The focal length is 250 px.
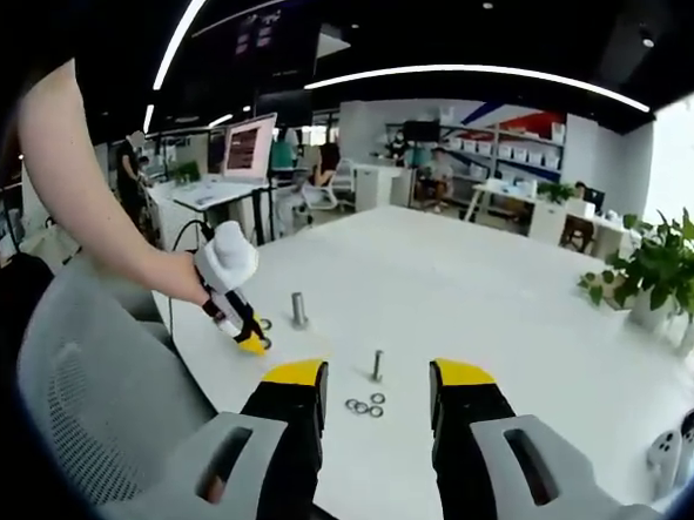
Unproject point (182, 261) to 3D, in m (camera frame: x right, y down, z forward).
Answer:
(-0.205, 0.003, 0.260)

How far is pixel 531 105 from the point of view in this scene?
3.264 metres

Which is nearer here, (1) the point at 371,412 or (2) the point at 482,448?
(2) the point at 482,448

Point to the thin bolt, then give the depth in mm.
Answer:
[377, 367], 305 mm

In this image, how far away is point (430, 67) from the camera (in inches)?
113.93

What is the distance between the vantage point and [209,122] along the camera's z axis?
4208mm

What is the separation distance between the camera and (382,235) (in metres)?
0.863

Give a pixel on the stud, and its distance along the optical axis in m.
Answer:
[297,311], 0.408 m

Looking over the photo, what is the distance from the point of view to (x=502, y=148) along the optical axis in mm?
3928

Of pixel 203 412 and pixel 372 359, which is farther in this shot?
pixel 372 359

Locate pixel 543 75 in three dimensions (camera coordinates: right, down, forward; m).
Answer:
(2.667, -2.591, 1.880)

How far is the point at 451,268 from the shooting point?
63.4 centimetres

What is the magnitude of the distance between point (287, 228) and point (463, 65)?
3.478m

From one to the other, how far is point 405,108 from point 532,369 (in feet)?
19.971

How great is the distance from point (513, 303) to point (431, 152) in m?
4.453

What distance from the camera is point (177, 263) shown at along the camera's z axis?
0.252 m

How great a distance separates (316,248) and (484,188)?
2.648 m

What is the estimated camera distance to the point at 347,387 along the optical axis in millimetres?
307
